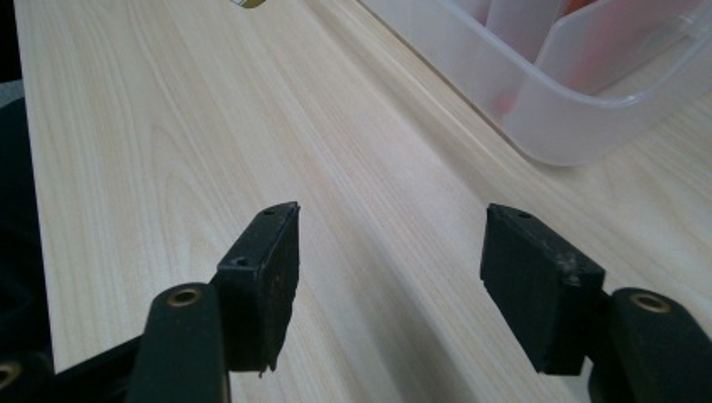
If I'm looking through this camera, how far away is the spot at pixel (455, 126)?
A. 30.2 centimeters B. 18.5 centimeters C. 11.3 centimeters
B.
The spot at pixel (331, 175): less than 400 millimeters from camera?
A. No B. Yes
B.
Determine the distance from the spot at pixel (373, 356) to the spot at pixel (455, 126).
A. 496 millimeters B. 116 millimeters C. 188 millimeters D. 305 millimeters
B.
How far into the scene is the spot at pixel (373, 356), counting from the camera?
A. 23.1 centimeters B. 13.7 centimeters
B.
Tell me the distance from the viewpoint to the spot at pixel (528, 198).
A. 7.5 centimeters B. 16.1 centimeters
B.
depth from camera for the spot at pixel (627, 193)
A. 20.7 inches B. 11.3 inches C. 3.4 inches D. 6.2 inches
D.
